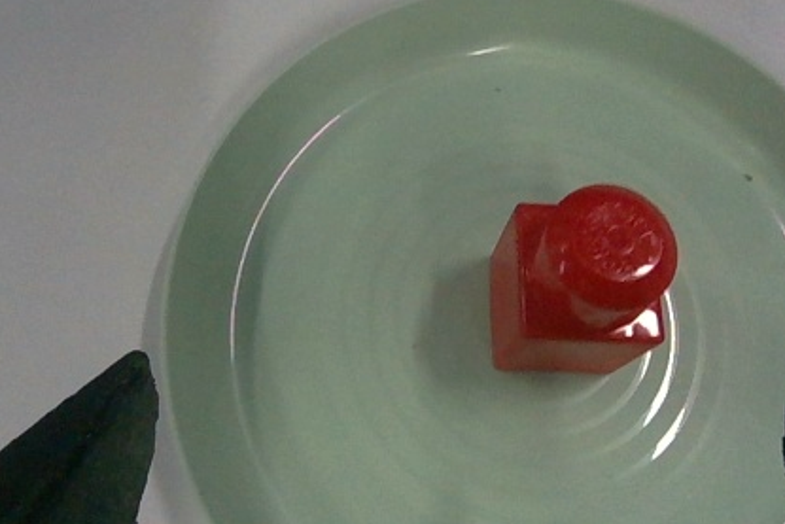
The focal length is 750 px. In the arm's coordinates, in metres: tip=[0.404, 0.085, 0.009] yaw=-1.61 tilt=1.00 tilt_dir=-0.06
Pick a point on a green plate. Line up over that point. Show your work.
Green plate: at (354, 494)
Where the gripper would land: (430, 468)
Offset right in the picture ≈ -0.018 m
Offset up in the picture ≈ -0.007 m
Picture right, in the arm's axes = (cos(yaw), sin(yaw)) = (cos(-1.61), sin(-1.61)) = (-0.039, -0.999)
Picture up, in the arm's axes = (-sin(yaw), cos(yaw)) = (0.999, -0.039)
Move = offset right × picture right + offset up × picture up = -0.018 × (-0.039, -0.999) + (-0.007) × (0.999, -0.039) = (-0.006, 0.018) m
New position = tip + move = (0.404, 0.085) + (-0.006, 0.018) = (0.398, 0.103) m
Distance to move = √((-0.006)² + 0.018²) = 0.019 m
Lined up to begin with (within 0.02 m)? 0.019 < 0.02, so yes
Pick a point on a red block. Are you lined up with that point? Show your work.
Red block: at (579, 284)
Where the gripper would land: (430, 468)
Offset right in the picture ≈ 0.026 m
Offset up in the picture ≈ 0.028 m
Picture right, in the arm's axes = (cos(yaw), sin(yaw)) = (cos(-1.61), sin(-1.61)) = (-0.039, -0.999)
Picture up, in the arm's axes = (-sin(yaw), cos(yaw)) = (0.999, -0.039)
Move = offset right × picture right + offset up × picture up = 0.026 × (-0.039, -0.999) + 0.028 × (0.999, -0.039) = (0.027, -0.027) m
New position = tip + move = (0.404, 0.085) + (0.027, -0.027) = (0.431, 0.058) m
Distance to move = √(0.027² + (-0.027)²) = 0.038 m
Lined up (within 0.02 m)? 0.038 ≥ 0.02, so no
